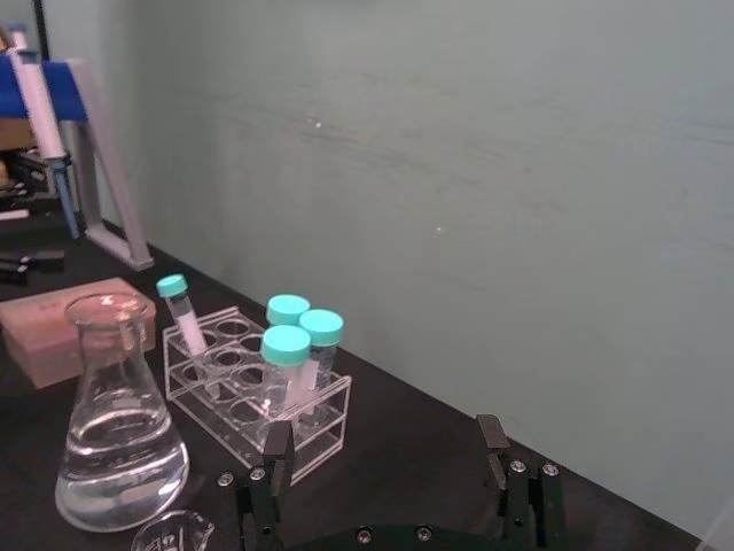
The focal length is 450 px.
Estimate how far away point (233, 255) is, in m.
1.224
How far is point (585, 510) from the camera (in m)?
0.362
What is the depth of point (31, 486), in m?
0.318
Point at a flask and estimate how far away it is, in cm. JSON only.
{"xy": [116, 425], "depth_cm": 28.6}
